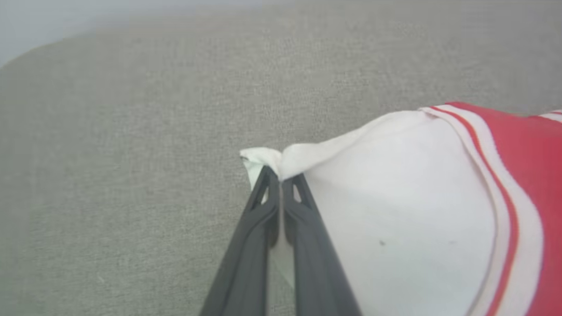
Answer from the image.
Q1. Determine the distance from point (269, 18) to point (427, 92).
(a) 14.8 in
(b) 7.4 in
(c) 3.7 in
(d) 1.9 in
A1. b

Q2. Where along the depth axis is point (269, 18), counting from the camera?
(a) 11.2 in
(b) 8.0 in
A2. a

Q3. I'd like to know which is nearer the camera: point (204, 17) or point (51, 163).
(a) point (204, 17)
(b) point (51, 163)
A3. b

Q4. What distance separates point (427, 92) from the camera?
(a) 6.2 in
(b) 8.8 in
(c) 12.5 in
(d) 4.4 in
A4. b

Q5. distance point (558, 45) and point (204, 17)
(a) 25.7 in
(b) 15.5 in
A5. b

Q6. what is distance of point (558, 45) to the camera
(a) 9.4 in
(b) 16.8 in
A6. a

